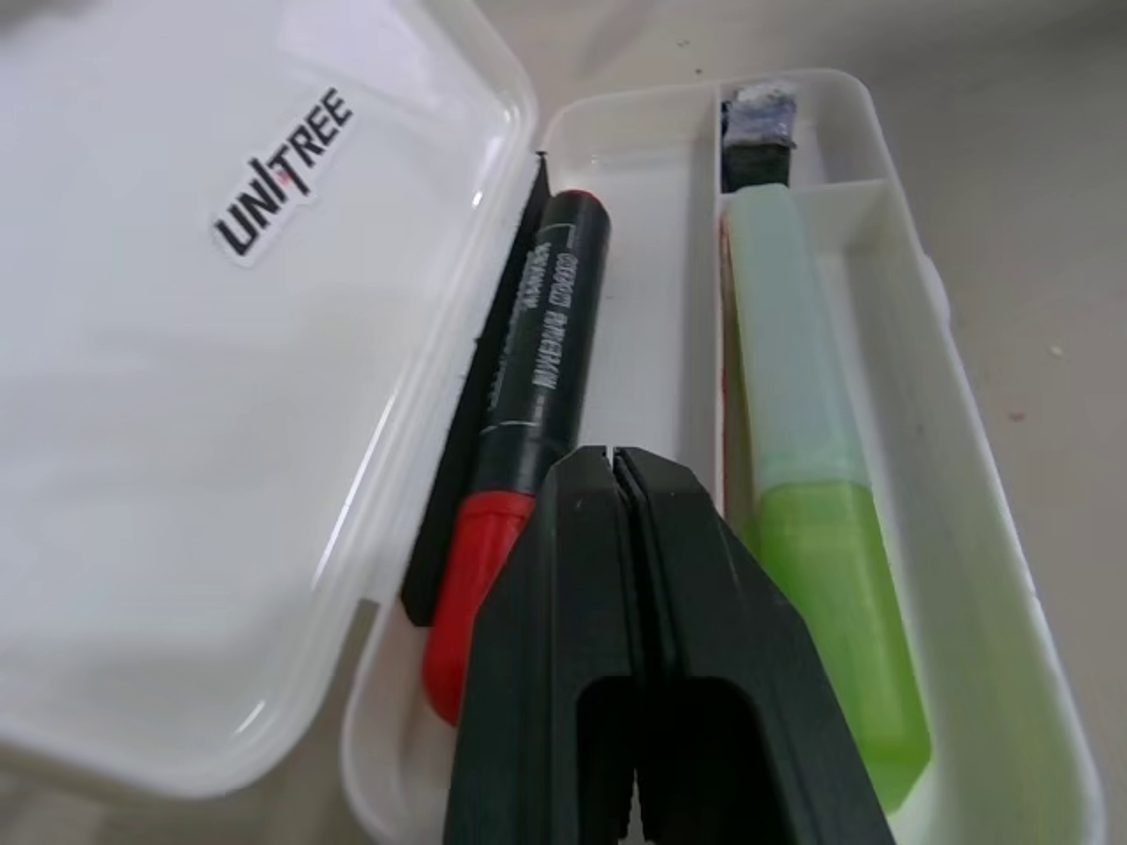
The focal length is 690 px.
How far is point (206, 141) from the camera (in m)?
0.117
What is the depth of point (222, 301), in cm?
11.0
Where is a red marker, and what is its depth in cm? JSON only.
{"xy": [530, 430], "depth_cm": 12.4}
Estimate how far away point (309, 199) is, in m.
0.132
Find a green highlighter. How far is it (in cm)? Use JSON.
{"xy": [816, 527], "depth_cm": 9.0}
